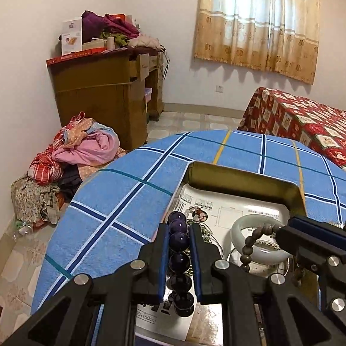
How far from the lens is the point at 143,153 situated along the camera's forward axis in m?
0.299

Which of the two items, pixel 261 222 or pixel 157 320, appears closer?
pixel 157 320

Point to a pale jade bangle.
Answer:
[238,229]

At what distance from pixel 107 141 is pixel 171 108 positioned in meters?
1.340

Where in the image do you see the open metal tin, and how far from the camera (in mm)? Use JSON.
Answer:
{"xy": [244, 174], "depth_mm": 215}

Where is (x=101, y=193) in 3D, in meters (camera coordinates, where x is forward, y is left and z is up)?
(0.225, 0.092, -0.025)

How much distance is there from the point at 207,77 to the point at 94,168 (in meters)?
1.620

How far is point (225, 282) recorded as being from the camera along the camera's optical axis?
6.4 cm

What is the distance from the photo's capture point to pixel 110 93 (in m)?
0.987

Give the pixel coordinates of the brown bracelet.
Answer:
(250, 245)

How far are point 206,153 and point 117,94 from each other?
0.893m

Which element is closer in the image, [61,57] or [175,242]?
[175,242]

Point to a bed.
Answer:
(340, 137)

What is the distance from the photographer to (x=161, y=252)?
8.5 centimetres

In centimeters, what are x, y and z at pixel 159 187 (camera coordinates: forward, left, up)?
(23.8, 1.7, -1.9)

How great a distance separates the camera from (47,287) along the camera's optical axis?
4.68 inches

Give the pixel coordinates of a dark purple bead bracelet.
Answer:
[179,238]

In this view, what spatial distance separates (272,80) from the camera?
1.748 m

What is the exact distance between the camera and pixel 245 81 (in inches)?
71.87

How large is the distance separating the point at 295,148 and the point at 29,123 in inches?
48.87

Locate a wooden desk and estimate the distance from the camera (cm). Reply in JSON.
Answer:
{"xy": [109, 95], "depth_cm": 99.5}

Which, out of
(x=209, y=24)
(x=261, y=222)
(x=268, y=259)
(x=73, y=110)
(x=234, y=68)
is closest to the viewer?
(x=268, y=259)

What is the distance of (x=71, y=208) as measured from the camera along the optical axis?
202mm
